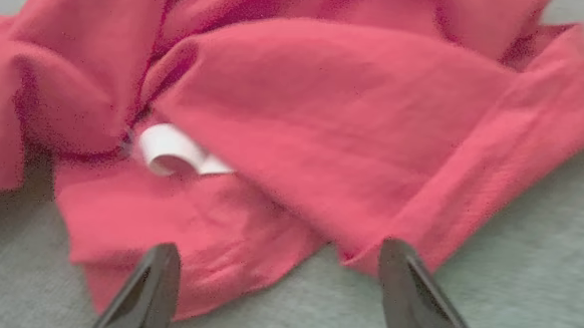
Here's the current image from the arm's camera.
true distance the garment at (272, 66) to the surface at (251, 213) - 4.7 centimetres
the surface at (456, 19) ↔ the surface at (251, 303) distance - 11.5 centimetres
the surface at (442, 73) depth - 15.9 centimetres
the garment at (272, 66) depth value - 16.2 centimetres
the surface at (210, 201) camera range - 15.2 centimetres
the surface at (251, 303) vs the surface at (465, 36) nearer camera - The surface at (251, 303)
